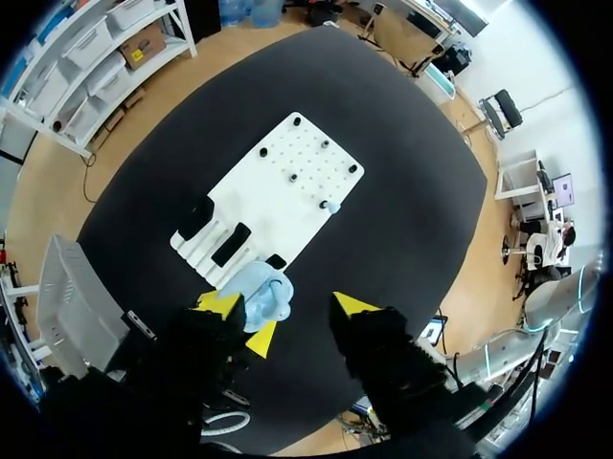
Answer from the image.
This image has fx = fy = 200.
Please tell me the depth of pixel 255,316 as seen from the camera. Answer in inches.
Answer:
4.9 inches.
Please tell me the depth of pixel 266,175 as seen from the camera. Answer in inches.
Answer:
11.6 inches.
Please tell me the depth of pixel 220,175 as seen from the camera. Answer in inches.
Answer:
11.5 inches.
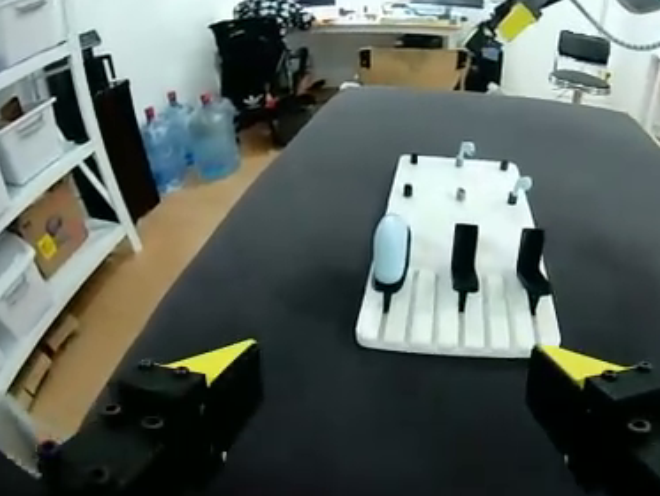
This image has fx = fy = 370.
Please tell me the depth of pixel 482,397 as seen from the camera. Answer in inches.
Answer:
8.9 inches.
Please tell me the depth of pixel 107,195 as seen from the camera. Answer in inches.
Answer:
57.7 inches.
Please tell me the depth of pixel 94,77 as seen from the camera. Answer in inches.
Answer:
55.6 inches.
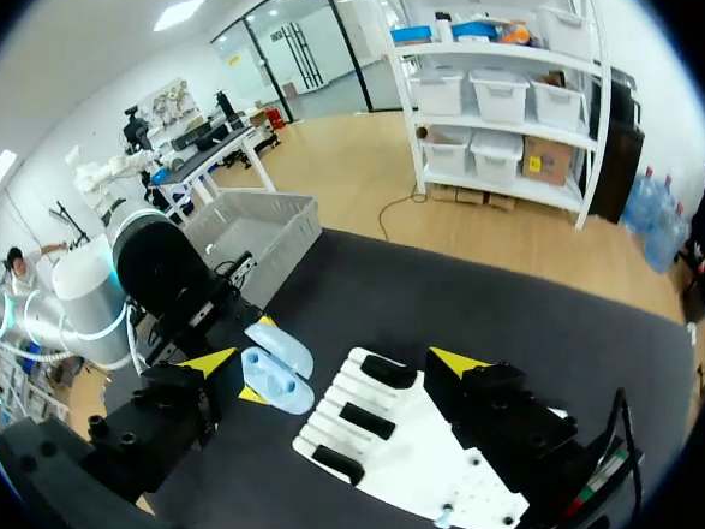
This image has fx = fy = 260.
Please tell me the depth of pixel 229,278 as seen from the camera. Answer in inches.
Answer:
7.7 inches.
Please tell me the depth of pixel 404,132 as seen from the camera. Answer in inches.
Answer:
95.9 inches.
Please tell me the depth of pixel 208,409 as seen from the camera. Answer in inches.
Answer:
2.7 inches.
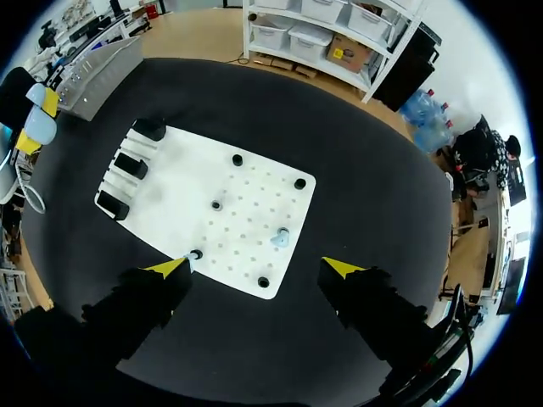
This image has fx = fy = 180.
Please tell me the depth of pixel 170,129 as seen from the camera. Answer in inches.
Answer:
8.9 inches.
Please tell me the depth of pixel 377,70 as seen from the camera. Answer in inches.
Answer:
44.7 inches.
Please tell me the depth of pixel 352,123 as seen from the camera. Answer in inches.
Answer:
10.0 inches.
